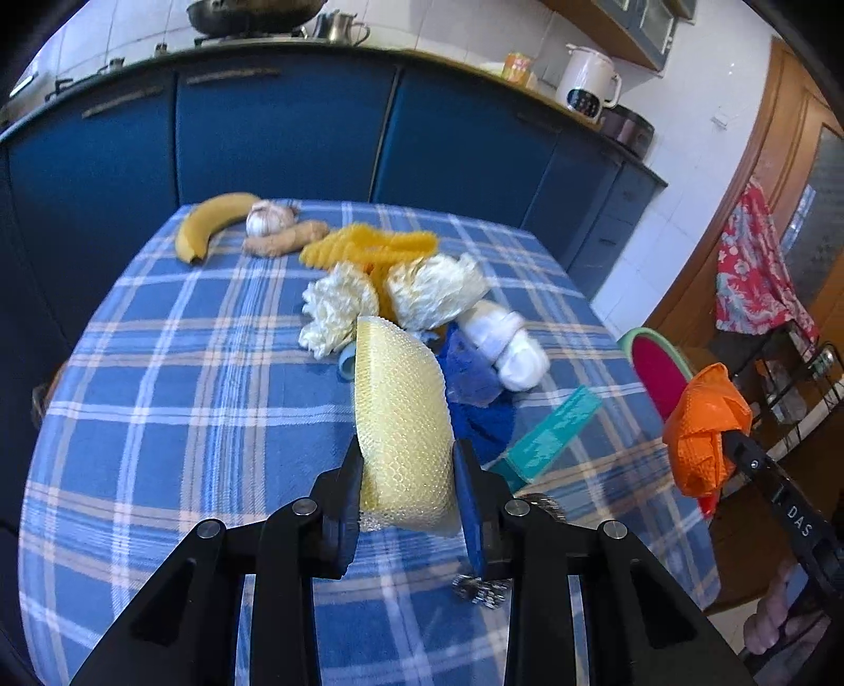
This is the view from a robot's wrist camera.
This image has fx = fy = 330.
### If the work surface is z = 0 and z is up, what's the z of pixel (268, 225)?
Approx. 21 mm

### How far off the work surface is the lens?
Approx. 176 mm

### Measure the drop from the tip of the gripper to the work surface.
Approx. 59 mm

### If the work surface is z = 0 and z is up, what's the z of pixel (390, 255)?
Approx. 68 mm

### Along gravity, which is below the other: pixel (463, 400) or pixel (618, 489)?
Pixel (618, 489)

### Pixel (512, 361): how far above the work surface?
Approx. 35 mm

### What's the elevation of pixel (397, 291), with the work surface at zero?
Approx. 47 mm

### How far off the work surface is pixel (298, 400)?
Approx. 0 mm

